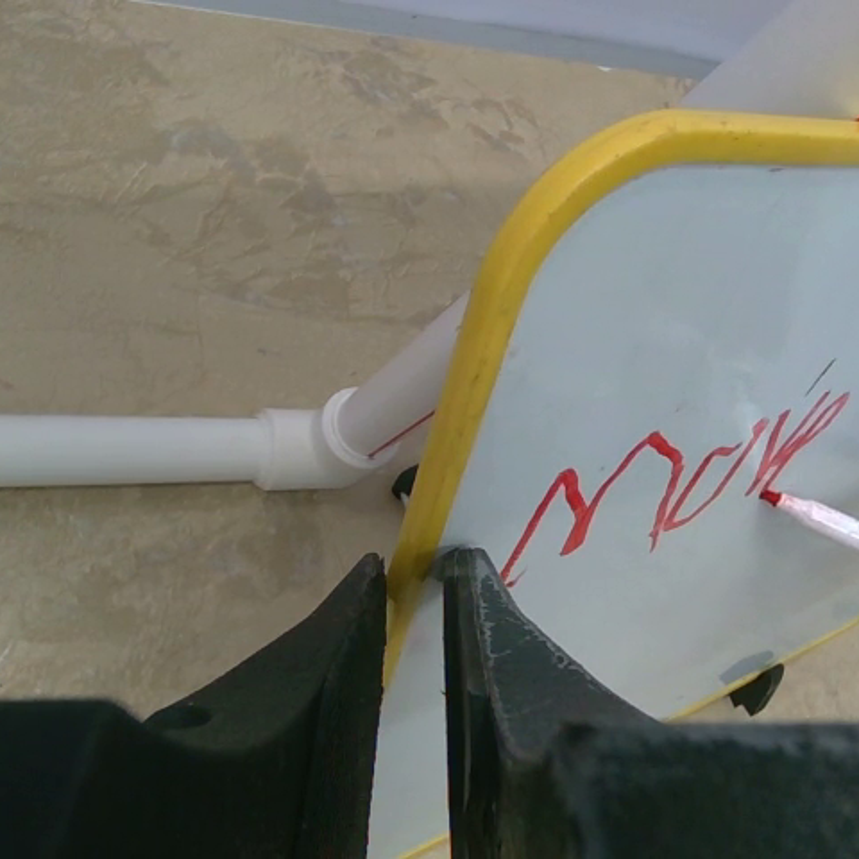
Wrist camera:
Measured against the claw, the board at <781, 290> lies right.
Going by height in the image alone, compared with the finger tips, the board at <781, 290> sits higher.
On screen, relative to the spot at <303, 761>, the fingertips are higher.
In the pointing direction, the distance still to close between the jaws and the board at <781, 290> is 33 mm.
